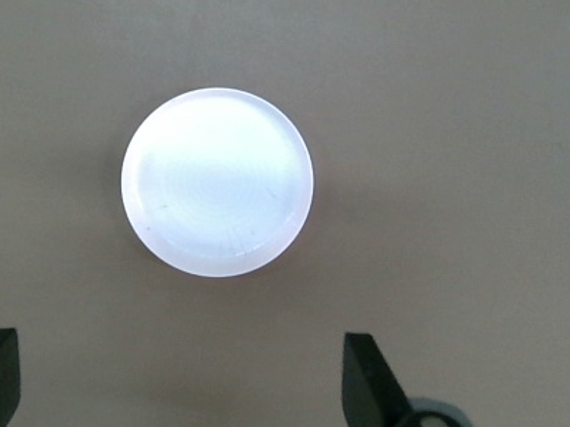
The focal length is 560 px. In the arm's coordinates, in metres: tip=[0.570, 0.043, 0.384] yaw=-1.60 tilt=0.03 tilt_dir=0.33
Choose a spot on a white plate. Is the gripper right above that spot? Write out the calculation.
White plate: at (216, 179)
Spot straight below the gripper: (211, 172)
Gap right in the picture ≈ 0.004 m
Gap up in the picture ≈ -0.007 m
Picture right, in the arm's axes = (cos(yaw), sin(yaw)) = (cos(-1.60), sin(-1.60)) = (-0.029, -1.000)
Picture up, in the arm's axes = (-sin(yaw), cos(yaw)) = (1.000, -0.029)
Move = gap right × picture right + gap up × picture up = 0.004 × (-0.029, -1.000) + (-0.007) × (1.000, -0.029) = (-0.007, -0.004) m
New position = tip + move = (0.570, 0.043) + (-0.007, -0.004) = (0.563, 0.039) m
Distance to move = √((-0.007)² + (-0.004)²) = 0.008 m
Lined up (within 0.02 m)? 0.008 < 0.02, so yes
